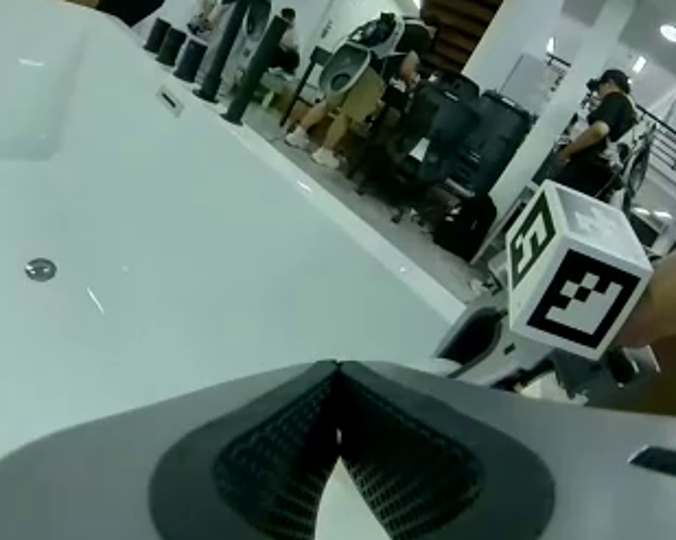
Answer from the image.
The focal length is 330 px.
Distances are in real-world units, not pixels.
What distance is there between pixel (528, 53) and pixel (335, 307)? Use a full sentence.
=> As the crow flies, pixel (528, 53) to pixel (335, 307) is 455.4 centimetres.
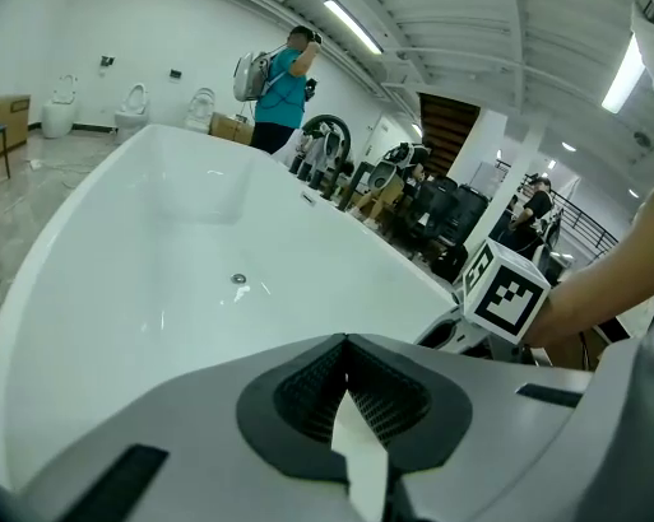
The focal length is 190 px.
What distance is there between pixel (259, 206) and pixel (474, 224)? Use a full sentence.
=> As the crow flies, pixel (259, 206) to pixel (474, 224) is 297.3 centimetres.
